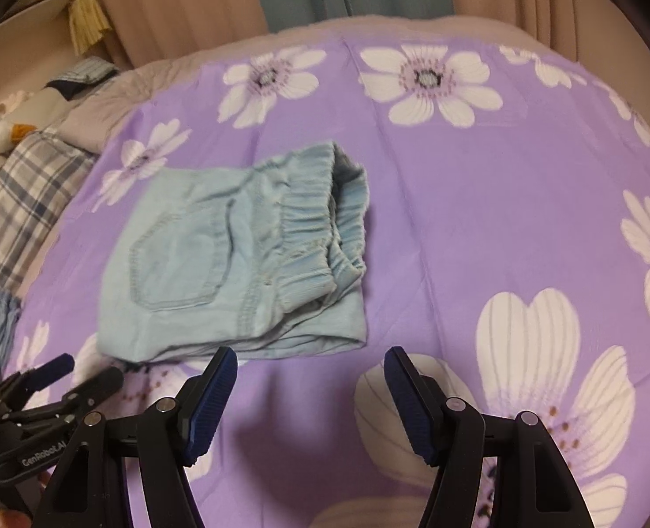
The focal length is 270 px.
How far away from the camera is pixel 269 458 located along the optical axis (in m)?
0.12

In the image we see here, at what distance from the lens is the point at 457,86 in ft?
1.08

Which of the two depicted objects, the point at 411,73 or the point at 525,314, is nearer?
the point at 525,314

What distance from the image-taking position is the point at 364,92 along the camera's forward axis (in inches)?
13.52

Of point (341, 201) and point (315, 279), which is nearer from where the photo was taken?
point (315, 279)

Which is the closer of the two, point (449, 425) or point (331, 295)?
point (449, 425)

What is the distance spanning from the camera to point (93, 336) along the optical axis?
0.21 m

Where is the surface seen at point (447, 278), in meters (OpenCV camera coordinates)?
(0.084, 0.009, 0.173)

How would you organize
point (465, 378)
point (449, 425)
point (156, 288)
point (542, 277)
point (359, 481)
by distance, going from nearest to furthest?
point (449, 425)
point (359, 481)
point (465, 378)
point (542, 277)
point (156, 288)

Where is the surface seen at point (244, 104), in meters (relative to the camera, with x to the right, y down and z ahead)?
(-0.146, -0.303, 0.434)

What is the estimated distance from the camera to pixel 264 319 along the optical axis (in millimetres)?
146

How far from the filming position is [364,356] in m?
0.15

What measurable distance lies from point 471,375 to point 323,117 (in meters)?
0.35

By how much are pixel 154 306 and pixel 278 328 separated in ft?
0.39

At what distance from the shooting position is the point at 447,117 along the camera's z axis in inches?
12.04

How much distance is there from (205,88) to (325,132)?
0.37 meters

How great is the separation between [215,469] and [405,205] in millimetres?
243

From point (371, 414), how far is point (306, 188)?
0.14 meters

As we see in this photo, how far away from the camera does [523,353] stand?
0.424ft

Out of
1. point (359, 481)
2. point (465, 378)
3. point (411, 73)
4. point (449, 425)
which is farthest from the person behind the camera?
point (411, 73)

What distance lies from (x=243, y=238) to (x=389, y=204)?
4.89 inches

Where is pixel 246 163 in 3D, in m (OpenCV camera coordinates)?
(-0.097, -0.128, 0.318)

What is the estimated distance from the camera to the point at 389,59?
35.9 centimetres
